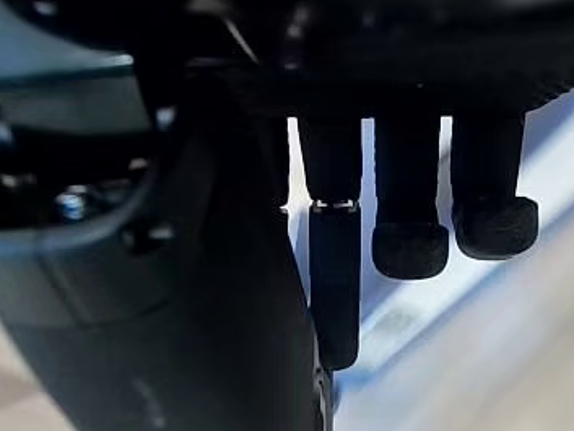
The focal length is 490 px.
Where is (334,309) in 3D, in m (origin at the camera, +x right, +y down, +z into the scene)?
(0.012, 0.025, 0.131)

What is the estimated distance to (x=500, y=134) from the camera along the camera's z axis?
0.116 meters

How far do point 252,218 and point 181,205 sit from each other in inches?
0.41

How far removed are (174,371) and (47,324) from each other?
0.51 inches

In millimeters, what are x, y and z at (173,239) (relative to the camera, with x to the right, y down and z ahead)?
(-11, 3, 51)

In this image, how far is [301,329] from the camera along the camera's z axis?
69mm

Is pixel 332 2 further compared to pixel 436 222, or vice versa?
pixel 436 222

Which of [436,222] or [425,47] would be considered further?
[436,222]

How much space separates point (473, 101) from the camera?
90mm

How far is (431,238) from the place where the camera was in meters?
0.135

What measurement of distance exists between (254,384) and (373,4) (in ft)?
0.149

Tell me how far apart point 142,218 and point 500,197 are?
99 mm

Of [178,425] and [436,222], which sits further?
[436,222]

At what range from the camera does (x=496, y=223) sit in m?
0.120

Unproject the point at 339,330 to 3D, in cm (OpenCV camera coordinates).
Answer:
(1.4, 3.1, 12.9)

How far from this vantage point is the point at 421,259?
0.134 meters

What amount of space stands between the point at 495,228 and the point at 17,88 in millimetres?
103

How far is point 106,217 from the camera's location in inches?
1.91

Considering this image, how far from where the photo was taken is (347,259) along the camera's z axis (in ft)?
0.445

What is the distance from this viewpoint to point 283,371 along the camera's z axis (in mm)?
65
